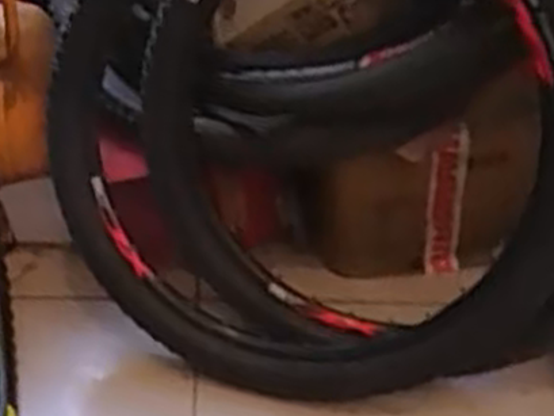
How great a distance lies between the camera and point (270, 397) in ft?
4.49

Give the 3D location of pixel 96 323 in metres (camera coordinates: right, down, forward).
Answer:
(-0.252, 0.163, 1.478)

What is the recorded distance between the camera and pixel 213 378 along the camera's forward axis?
4.533ft

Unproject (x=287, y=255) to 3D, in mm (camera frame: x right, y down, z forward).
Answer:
(14, 70, 1595)

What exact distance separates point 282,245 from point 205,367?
0.28m

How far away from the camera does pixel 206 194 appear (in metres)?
1.47

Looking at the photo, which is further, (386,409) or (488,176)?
(488,176)

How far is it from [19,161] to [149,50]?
24.5 cm

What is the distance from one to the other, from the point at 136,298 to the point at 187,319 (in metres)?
0.08

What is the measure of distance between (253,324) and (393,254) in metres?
0.26

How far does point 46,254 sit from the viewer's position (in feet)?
5.13

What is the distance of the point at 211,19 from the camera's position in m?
1.42

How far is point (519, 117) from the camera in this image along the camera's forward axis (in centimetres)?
149.0

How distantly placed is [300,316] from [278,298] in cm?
3.6

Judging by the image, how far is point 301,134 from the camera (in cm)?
142.7

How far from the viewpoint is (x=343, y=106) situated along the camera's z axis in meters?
1.42

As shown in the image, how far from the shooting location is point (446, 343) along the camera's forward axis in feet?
4.57

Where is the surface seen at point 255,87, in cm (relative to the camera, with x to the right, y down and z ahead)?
(-3.0, -15.8, 141.5)

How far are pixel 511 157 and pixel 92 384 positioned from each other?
2.080ft
